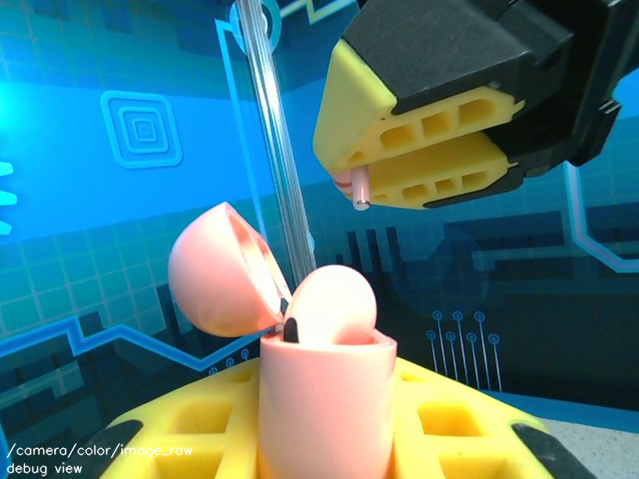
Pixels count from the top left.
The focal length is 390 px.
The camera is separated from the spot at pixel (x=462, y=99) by 10.6 centimeters.
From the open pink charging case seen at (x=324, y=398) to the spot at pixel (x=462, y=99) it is 9.1 centimeters.
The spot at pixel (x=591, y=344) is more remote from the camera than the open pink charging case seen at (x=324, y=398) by 51.5 centimeters.
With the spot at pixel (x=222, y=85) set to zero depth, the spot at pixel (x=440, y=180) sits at -58.2 centimeters.
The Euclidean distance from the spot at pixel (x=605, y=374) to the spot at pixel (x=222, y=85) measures 79.2 centimeters.
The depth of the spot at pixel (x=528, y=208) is 57.5 centimeters.
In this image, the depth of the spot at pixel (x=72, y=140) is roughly 51.7 centimeters.
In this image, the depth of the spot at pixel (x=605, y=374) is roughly 56.2 centimeters.
